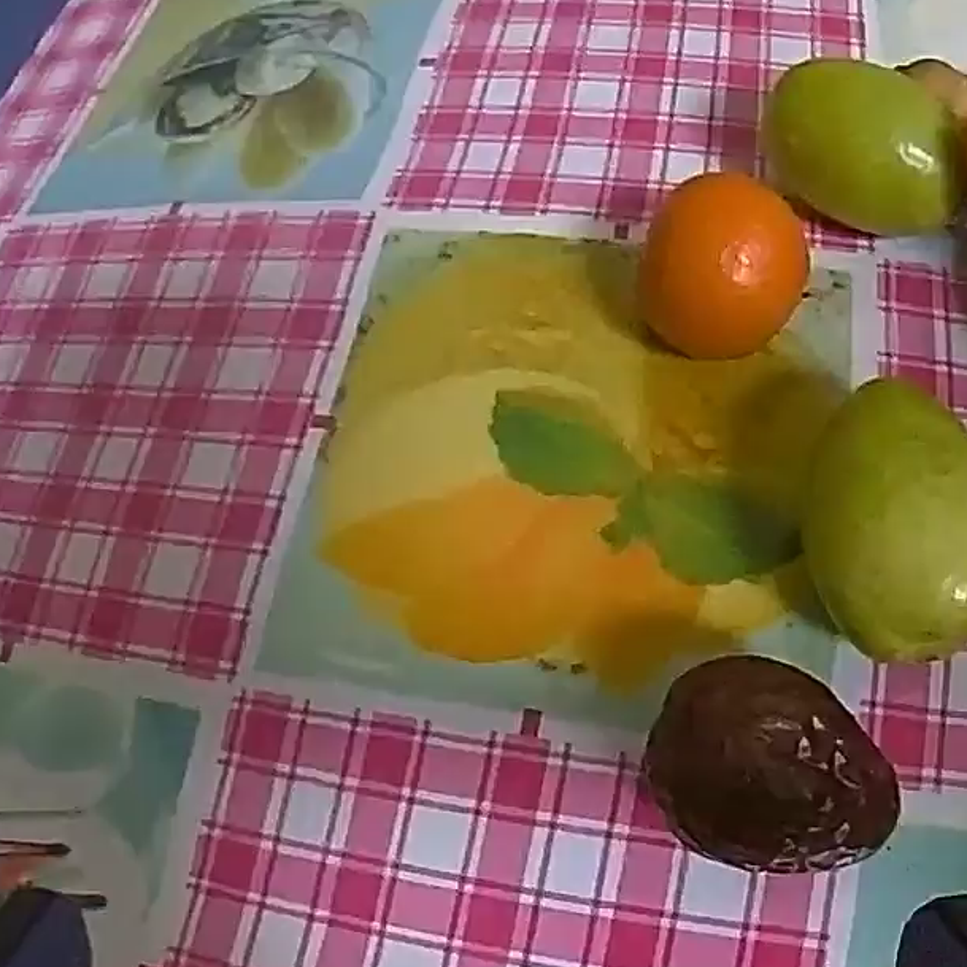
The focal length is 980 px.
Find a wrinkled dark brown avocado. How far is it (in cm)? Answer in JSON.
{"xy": [764, 770], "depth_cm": 14.7}
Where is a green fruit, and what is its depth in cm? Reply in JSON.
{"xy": [905, 505], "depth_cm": 15.3}
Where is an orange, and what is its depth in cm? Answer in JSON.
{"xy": [720, 283], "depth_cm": 18.0}
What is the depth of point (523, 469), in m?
0.205
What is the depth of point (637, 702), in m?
0.184
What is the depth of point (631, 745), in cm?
18.1
